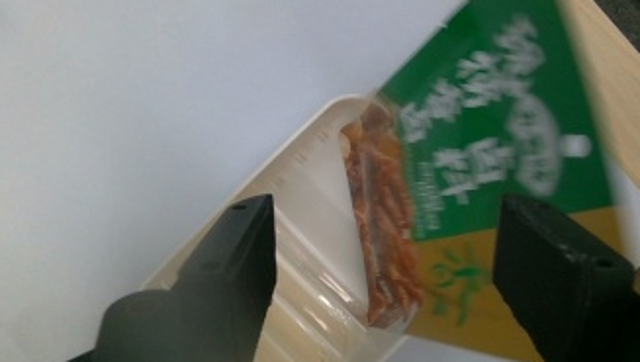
Find the distance between point (339, 321) and the camera. Tell me briefly.
Around 33.8 centimeters.
Checking: how far is point (38, 143) from my camera right now? Tell me briefly.
Around 36.0 centimeters.
Compare the depth of point (535, 208) and point (196, 55); which is closer to the camera? Answer in a sentence.
Point (535, 208) is nearer.
Please report the distance between the lens and point (519, 231). Tell me briefly.
Close to 8.8 centimeters.
So how far is point (535, 208) from point (631, 85)? Answer in a sentence.
I get 35.8 centimeters.
What's the distance from my viewpoint to point (343, 53)? Tell me briefly.
34.8 centimeters or so.
Report the point-to-point distance between point (196, 55) and point (339, 321). Tell me briefly.
Somewhere around 24.4 centimeters.
how far is point (343, 53) from point (519, 231) in real life
Answer in a sentence.
I get 28.5 centimeters.
